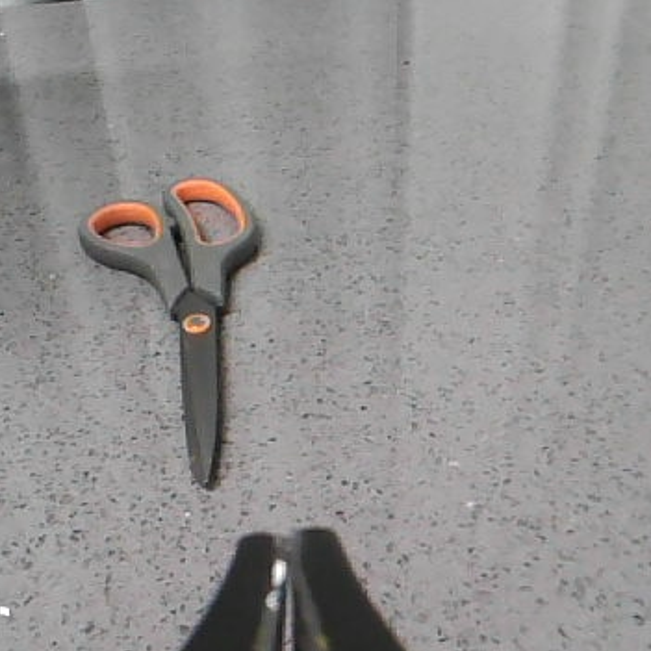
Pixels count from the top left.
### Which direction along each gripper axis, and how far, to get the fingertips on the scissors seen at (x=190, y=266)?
39 mm to the left, 31 mm down, 276 mm forward.

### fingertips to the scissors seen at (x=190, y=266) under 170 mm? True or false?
False.

